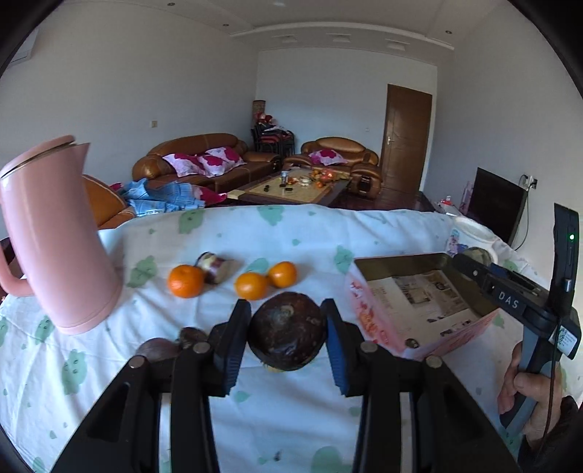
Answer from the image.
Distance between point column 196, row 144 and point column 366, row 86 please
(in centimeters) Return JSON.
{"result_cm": 319}
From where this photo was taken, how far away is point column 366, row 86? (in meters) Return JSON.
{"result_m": 3.12}
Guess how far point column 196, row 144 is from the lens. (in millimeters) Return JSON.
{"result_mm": 2550}
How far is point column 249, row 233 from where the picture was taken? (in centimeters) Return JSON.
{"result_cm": 34}
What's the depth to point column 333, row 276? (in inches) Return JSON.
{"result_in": 13}
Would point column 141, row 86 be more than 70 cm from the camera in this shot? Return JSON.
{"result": true}
